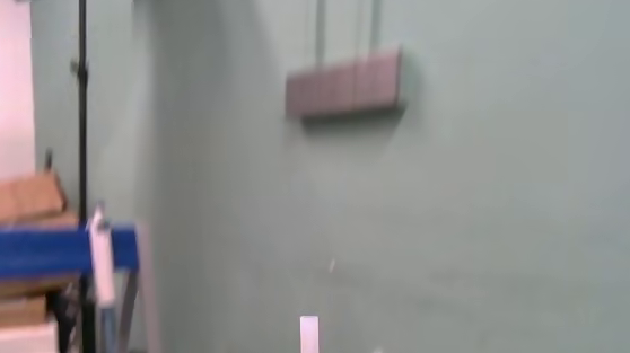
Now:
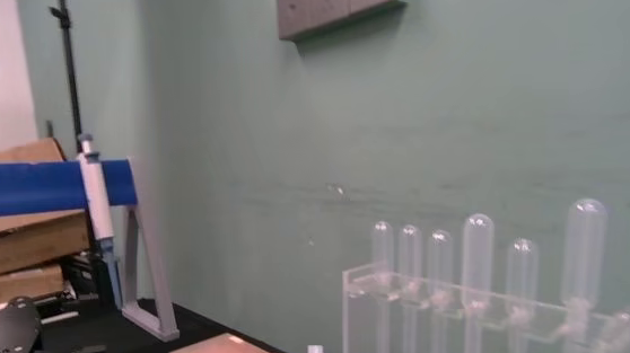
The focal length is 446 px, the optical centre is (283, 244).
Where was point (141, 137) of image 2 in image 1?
[142, 184]
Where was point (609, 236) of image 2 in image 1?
[580, 344]
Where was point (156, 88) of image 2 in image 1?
[161, 141]
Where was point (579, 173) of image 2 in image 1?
[555, 282]
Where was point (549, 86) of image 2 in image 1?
[530, 200]
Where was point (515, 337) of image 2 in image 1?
out of view
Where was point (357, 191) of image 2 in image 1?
[348, 268]
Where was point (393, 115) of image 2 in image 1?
[387, 203]
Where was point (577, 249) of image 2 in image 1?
out of view
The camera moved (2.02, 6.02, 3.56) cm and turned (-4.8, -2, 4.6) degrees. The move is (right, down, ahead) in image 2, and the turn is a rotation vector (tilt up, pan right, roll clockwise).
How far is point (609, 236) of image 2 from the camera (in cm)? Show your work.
In image 1: (580, 344)
Lens distortion: small
Corrected for the turn = (580, 344) rotated by (4.8, 2, -4.6) degrees = (605, 283)
Disparity in y = 283 - 236 = 47 px
Pixels from centre = 283 - 244 = 39 px
Depth = (focal length × move down - pixels from centre × move ahead) / disparity = (446 × 6.02 - 39 × 3.56) / 47 = (2684.92 - 138.84) / 47 = 2546.08 / 47 = 54.2 cm
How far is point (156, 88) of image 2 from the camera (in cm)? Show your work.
In image 1: (161, 141)
Lens distortion: small
Corrected for the turn = (161, 141) rotated by (4.8, 2, -4.6) degrees = (166, 112)
Disparity in y = 112 - 88 = 24 px
Pixels from centre = 112 - 244 = -132 px
Depth = (focal length × move down - pixels from centre × move ahead) / disparity = (446 × 6.02 - (-132) × 3.56) / 24 = (2684.92 - (-469.92)) / 24 = 3154.84 / 24 = 131.5 cm
